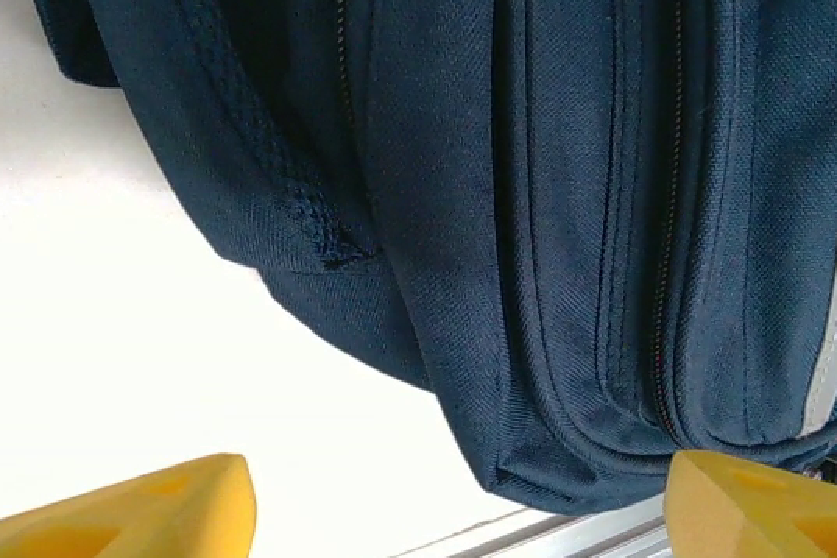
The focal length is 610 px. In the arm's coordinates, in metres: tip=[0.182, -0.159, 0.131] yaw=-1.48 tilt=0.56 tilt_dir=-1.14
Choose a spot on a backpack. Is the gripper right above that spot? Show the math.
Backpack: at (585, 153)
Going straight down, the gripper lands at: (294, 302)
Gap right in the image ≈ 0.055 m
Gap up in the image ≈ 0.042 m
Image right, in the arm's axes = (cos(yaw), sin(yaw)) = (cos(-1.48), sin(-1.48)) = (0.091, -0.996)
Image up, in the arm's axes = (-sin(yaw), cos(yaw)) = (0.996, 0.091)
Move = gap right * image right + gap up * image up = 0.055 * (0.091, -0.996) + 0.042 * (0.996, 0.091) = (0.047, -0.051) m
Goal = tip + move = (0.182, -0.159) + (0.047, -0.051) = (0.229, -0.210) m
Length of the move = sqrt(0.047^2 + (-0.051)^2) = 0.069 m
Lined up (within 0.02 m)? 0.069 >= 0.02, so no
